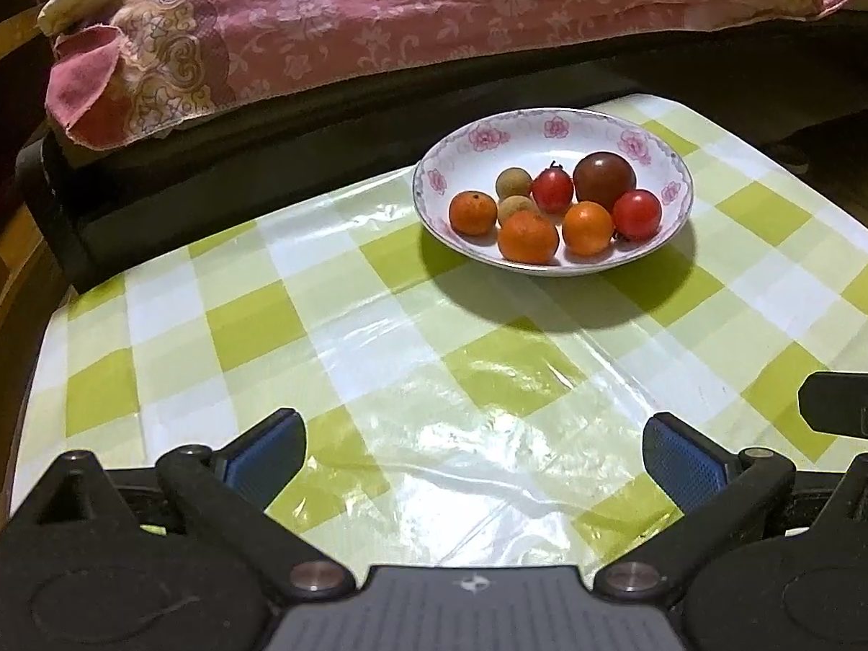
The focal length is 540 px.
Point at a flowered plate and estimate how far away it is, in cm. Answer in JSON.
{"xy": [470, 156], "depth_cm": 38.0}
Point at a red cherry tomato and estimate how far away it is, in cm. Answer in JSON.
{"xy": [639, 209], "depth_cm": 29.9}
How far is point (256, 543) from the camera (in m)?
0.064
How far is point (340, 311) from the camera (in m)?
0.306
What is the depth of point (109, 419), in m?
0.250
